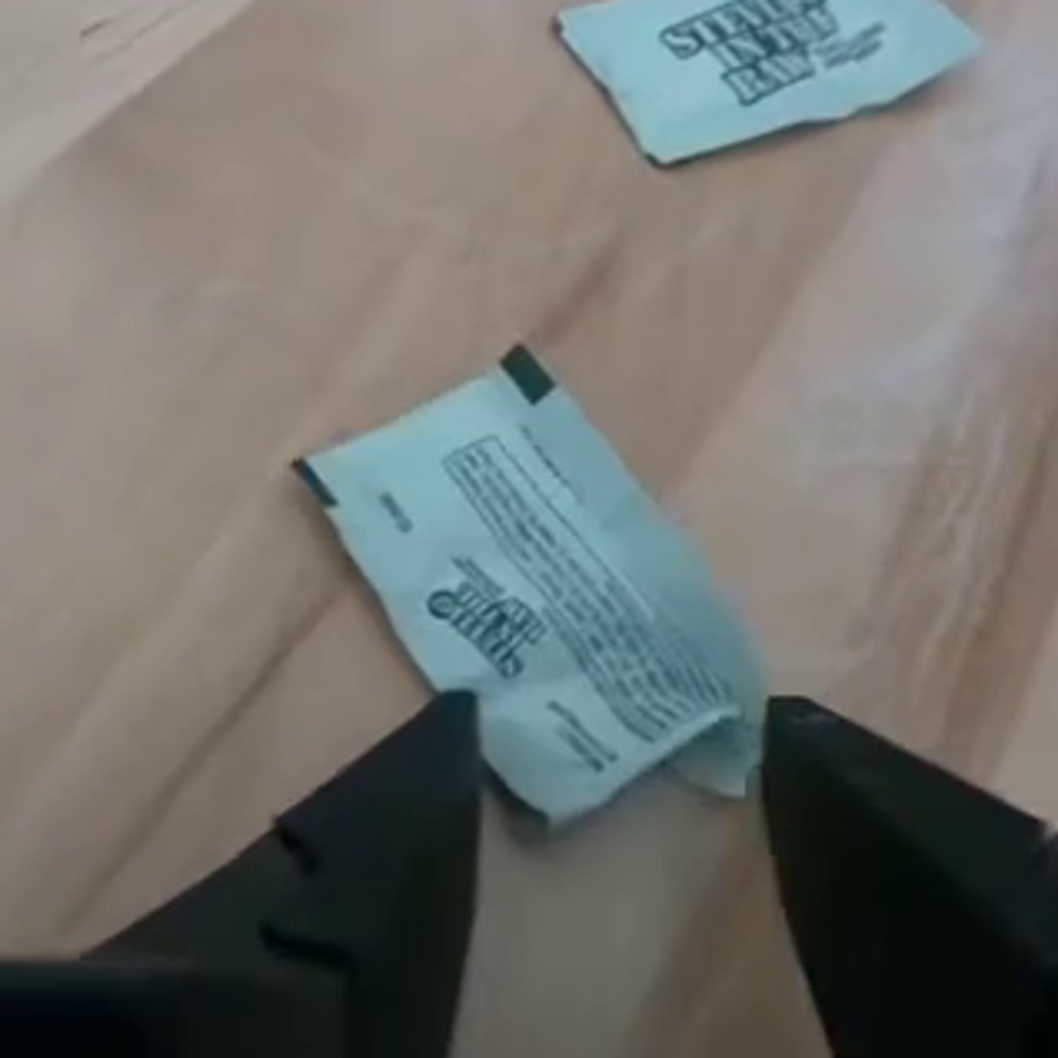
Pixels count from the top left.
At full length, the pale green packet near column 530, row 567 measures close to 4.8 centimeters.
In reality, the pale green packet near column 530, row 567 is 3.3 centimeters wide.
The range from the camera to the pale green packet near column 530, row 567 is 11.8 centimeters.
